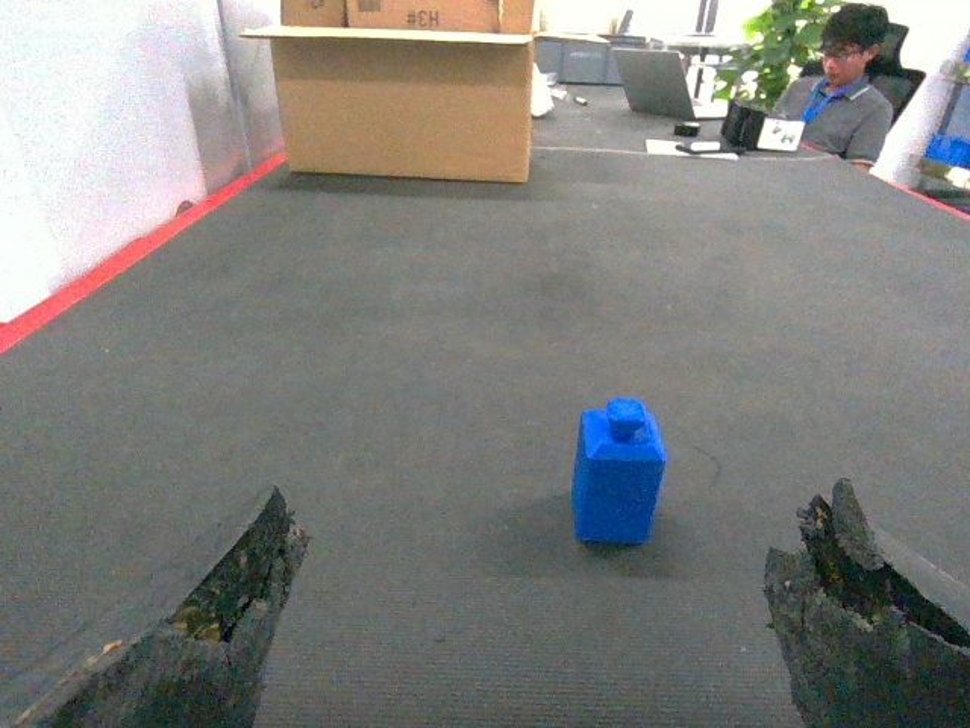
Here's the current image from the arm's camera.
The gap from the gripper tips to the big blue container at (622,458) is around 25.8cm.
